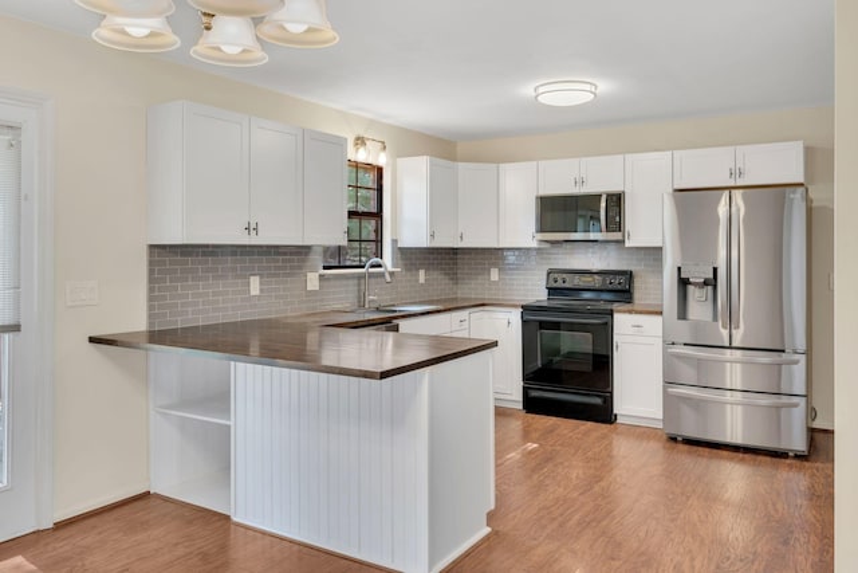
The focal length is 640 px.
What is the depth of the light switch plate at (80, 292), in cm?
308.3
